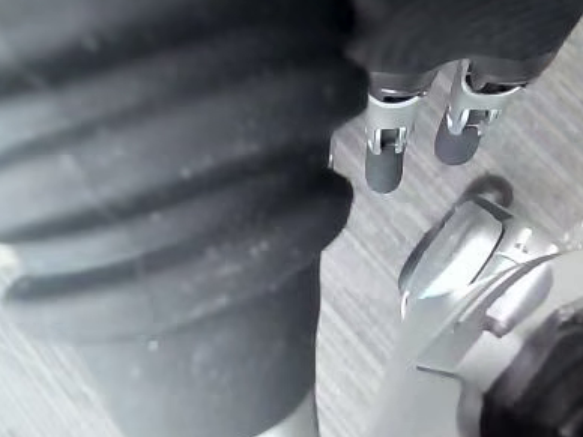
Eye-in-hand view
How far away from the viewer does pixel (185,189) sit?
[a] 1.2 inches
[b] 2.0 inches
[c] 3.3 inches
[b]
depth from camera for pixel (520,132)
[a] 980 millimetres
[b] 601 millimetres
[b]
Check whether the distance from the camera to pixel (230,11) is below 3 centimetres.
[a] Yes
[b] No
[b]
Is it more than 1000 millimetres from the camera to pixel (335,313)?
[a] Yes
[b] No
[b]
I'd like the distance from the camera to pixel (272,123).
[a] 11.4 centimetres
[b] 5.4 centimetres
[b]
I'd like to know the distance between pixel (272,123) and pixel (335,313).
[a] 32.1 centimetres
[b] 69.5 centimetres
[b]
